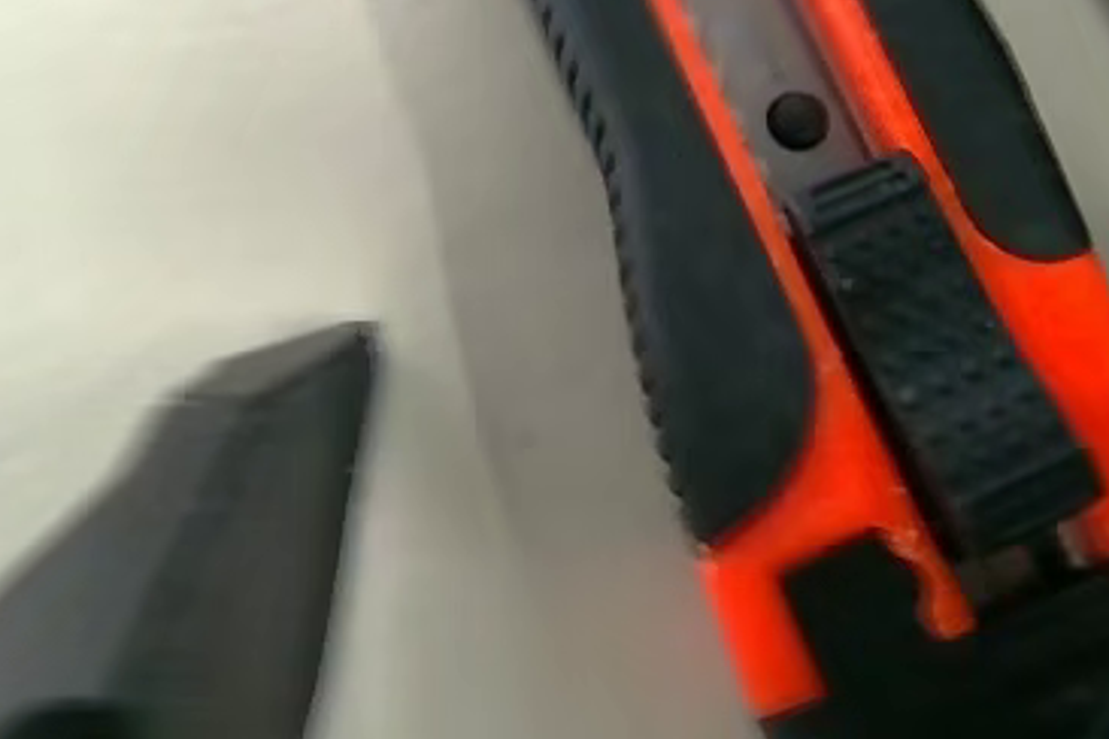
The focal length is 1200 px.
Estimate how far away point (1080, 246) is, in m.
0.09
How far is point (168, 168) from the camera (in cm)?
10.7
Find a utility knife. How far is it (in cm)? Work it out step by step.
Position in the image: (822, 243)
Edges: (623, 277), (1040, 130)
Size in the image = √((1040 − 623)² + (277 − 130)²) = 442 px
Actual size ≈ 3.5 cm
Depth = focal length × actual size / size in the image = 1200 × 3.5 / 442 = 9.5 cm
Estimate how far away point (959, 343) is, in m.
0.09
